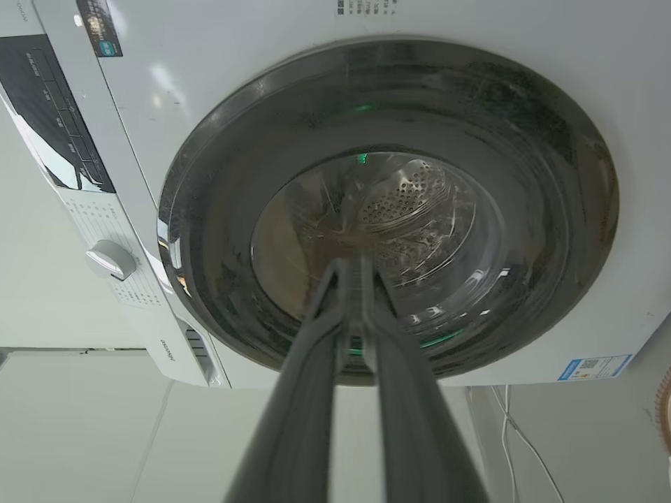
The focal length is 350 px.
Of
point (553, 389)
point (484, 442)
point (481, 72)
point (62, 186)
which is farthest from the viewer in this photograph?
point (484, 442)

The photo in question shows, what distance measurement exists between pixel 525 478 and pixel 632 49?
122.6cm

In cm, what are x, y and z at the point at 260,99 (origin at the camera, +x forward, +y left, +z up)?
(28.4, 6.2, 12.5)

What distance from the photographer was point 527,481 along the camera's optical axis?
1041mm

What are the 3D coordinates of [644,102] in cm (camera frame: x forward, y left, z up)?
(31.1, -29.9, 14.5)

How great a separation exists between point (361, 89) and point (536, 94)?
0.143 meters

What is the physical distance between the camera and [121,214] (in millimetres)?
423

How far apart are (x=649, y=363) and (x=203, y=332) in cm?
75.7

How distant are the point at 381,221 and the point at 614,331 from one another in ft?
1.380

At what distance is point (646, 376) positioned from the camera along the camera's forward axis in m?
0.574

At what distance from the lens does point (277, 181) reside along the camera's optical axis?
1.101ft

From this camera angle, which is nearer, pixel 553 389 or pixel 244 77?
pixel 244 77

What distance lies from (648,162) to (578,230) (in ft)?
0.367

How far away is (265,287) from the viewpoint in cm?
45.2

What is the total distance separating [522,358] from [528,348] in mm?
27

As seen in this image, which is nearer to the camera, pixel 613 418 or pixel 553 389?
pixel 613 418

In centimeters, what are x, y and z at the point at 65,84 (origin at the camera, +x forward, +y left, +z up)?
(33.3, 26.1, 16.2)

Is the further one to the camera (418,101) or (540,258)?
(540,258)

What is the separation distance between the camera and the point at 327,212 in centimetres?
42.8

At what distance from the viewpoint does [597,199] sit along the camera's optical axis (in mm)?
325

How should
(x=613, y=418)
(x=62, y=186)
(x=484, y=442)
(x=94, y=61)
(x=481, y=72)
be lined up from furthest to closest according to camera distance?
(x=484, y=442), (x=613, y=418), (x=62, y=186), (x=94, y=61), (x=481, y=72)

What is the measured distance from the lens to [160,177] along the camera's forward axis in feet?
1.253

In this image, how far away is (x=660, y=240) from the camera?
0.413 m
